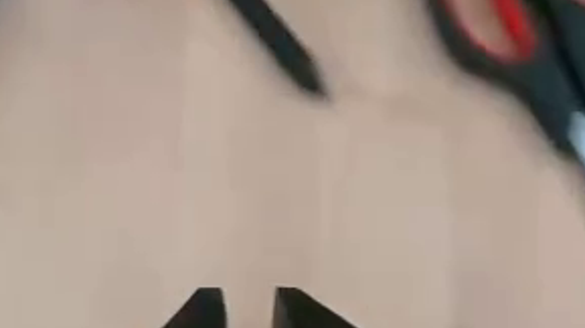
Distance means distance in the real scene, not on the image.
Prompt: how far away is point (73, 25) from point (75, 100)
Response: 0.032 metres

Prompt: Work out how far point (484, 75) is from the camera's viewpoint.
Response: 0.244 metres

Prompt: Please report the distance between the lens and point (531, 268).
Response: 0.227 metres

